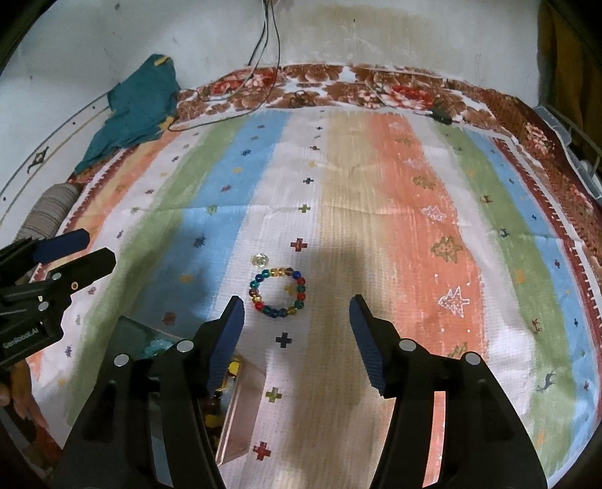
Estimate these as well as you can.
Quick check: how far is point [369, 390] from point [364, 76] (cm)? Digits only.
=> 86
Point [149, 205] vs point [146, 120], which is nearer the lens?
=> point [149, 205]
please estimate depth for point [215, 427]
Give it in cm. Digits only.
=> 16
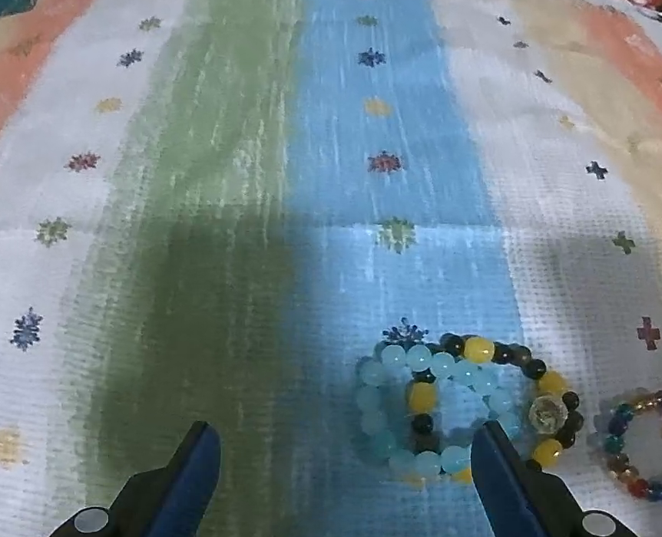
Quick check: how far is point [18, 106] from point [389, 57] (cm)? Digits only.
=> 30
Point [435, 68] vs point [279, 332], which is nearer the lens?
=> point [279, 332]
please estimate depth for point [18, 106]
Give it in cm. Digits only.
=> 30
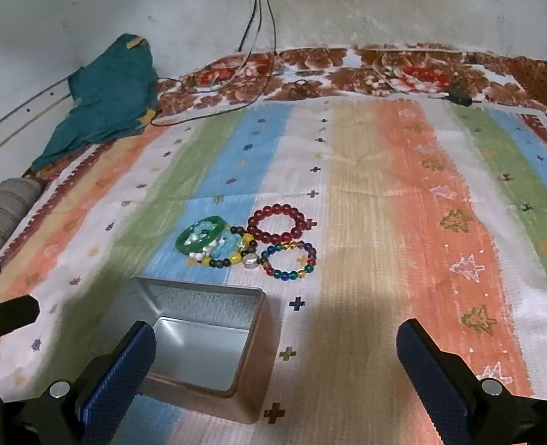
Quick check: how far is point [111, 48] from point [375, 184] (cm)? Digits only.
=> 123
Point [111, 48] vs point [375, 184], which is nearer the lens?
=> point [375, 184]
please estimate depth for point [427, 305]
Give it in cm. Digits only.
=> 26
